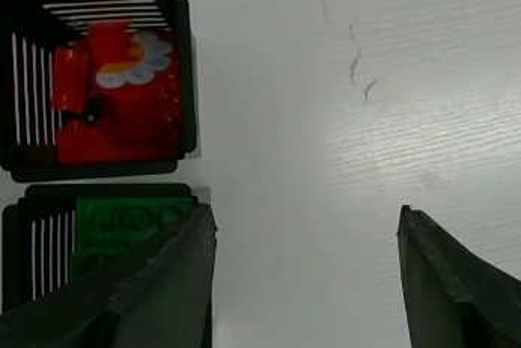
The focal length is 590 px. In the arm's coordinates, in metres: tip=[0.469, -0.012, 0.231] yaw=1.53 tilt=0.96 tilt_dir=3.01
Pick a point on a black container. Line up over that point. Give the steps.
Black container: at (26, 23)
Spot straight below the gripper: (273, 208)
Offset right in the picture ≈ -0.119 m
Offset up in the picture ≈ 0.088 m
Picture right, in the arm's axes = (cos(yaw), sin(yaw)) = (cos(1.53), sin(1.53)) = (0.041, 0.999)
Picture up, in the arm's axes = (-sin(yaw), cos(yaw)) = (-0.999, 0.041)
Move = offset right × picture right + offset up × picture up = -0.119 × (0.041, 0.999) + 0.088 × (-0.999, 0.041) = (-0.093, -0.115) m
New position = tip + move = (0.469, -0.012) + (-0.093, -0.115) = (0.376, -0.127) m
Distance to move = √((-0.093)² + (-0.115)²) = 0.148 m
Lined up before moving (within 0.02 m)? 0.148 ≥ 0.02, so no
